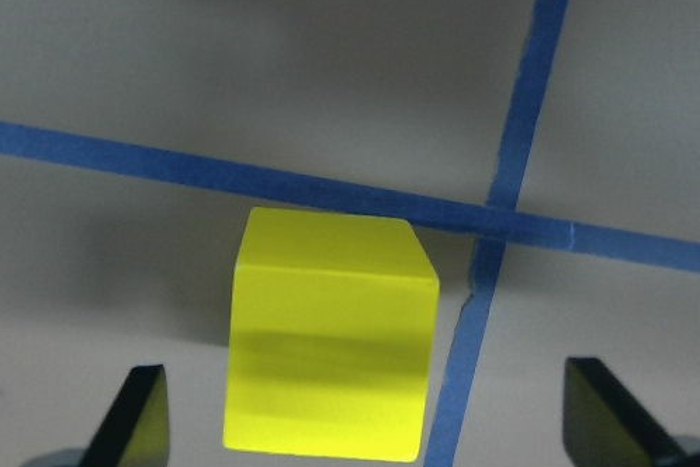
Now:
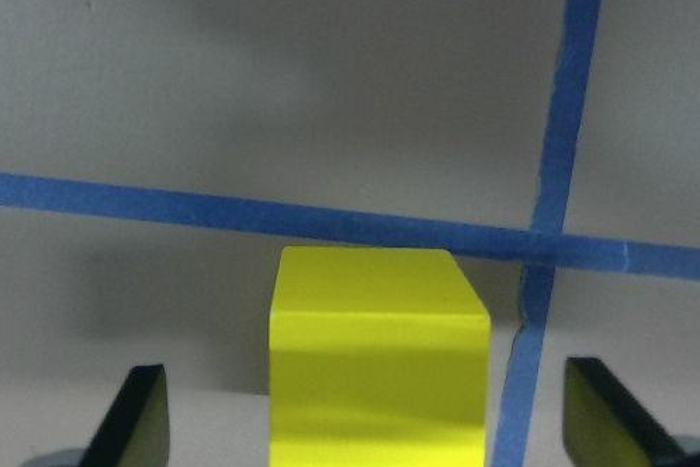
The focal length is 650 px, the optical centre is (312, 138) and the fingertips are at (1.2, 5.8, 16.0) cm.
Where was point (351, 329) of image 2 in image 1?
[311, 285]
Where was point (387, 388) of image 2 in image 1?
[340, 342]
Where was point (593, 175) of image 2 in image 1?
[549, 156]
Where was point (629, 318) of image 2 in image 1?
[570, 293]
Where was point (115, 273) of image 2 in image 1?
[91, 224]
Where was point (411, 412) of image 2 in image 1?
[360, 364]
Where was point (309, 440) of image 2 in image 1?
[265, 386]
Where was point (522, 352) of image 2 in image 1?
[469, 319]
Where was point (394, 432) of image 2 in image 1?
[343, 380]
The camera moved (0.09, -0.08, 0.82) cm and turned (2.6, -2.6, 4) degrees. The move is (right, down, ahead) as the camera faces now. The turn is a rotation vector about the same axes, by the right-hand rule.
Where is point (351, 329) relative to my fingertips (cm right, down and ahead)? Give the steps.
Match in image 1: (311, 285)
Lens distortion: small
Corrected for the turn = (311, 285) rotated by (-2.6, 2.6, -4) degrees = (352, 315)
Parallax in y = 315 - 329 = -14 px
Pixels from centre = 315 - 138 = 177 px
Depth = (focal length × move down - pixels from centre × move ahead) / parallax = (650 × (-0.08) - 177 × 0.82) / (-14) = (-52 - 145.14) / (-14) = -197.14 / (-14) = 14.1 cm
Right of the camera = (x - centre x) × depth / focal length = (351 - 312) × 14.1 / 650 = 0.8 cm
Down from the camera = (y - centre y) × depth / focal length = (329 - 138) × 14.1 / 650 = 4.1 cm
From the fingertips = (right, down, depth) - fingertips = (0.8, 4.1, 14.1) - (1.2, 5.8, 16.0) = (-0.4, -1.7, -1.9) cm
Between the fingers? no
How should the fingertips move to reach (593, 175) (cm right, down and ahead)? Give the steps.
Match in image 1: (549, 156)
Lens distortion: small
Corrected for the turn = (549, 156) rotated by (-2.6, 2.6, -4) degrees = (585, 168)
Parallax in x = 585 - 593 = -8 px, too small to triangulate
Depth by eye ≈ 19.4 cm
Right of the camera = (x - centre x) × depth / focal length = (593 - 312) × 19.4 / 650 = 8.4 cm
Down from the camera = (y - centre y) × depth / focal length = (175 - 138) × 19.4 / 650 = 1.1 cm
From the fingertips = (right, down, depth) - fingertips = (8.4, 1.1, 19.4) - (1.2, 5.8, 16.0) = (7.2, -4.7, 3.4) cm
Between the fingers? no
